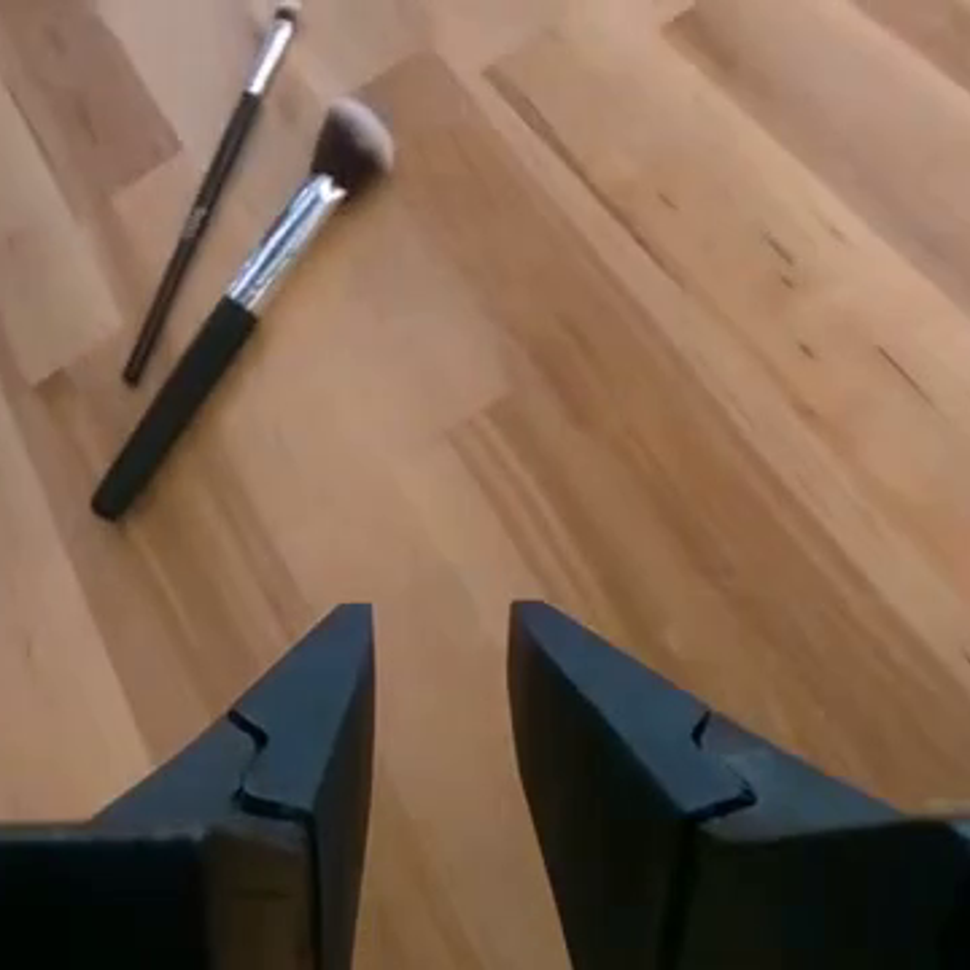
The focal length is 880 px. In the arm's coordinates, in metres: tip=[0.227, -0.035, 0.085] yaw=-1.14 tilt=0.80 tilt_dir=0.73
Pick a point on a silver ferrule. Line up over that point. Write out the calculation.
Silver ferrule: at (316, 198)
Spot straight below the gripper: (543, 729)
Offset right in the picture ~ -0.051 m
Offset up in the picture ~ 0.149 m
Picture right, in the arm's axes = (cos(yaw), sin(yaw)) = (cos(-1.14), sin(-1.14)) = (0.418, -0.909)
Picture up, in the arm's axes = (-sin(yaw), cos(yaw)) = (0.909, 0.418)
Move = offset right * picture right + offset up * picture up = -0.051 * (0.418, -0.909) + 0.149 * (0.909, 0.418) = (0.114, 0.109) m
Target = tip + move = (0.227, -0.035) + (0.114, 0.109) = (0.341, 0.074) m
Length of the move = sqrt(0.114**2 + 0.109**2) = 0.158 m
Lined up before moving (within 0.02 m)? 0.158 >= 0.02, so no
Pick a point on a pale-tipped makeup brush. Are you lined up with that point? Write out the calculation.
Pale-tipped makeup brush: at (354, 146)
Spot straight below the gripper: (543, 729)
Offset right in the picture ~ -0.040 m
Offset up in the picture ~ 0.164 m
Picture right, in the arm's axes = (cos(yaw), sin(yaw)) = (cos(-1.14), sin(-1.14)) = (0.418, -0.909)
Picture up, in the arm's axes = (-sin(yaw), cos(yaw)) = (0.909, 0.418)
Move = offset right * picture right + offset up * picture up = -0.040 * (0.418, -0.909) + 0.164 * (0.909, 0.418) = (0.132, 0.105) m
Target = tip + move = (0.227, -0.035) + (0.132, 0.105) = (0.359, 0.070) m
Length of the move = sqrt(0.132**2 + 0.105**2) = 0.169 m
Lined up (within 0.02 m)? 0.169 >= 0.02, so no
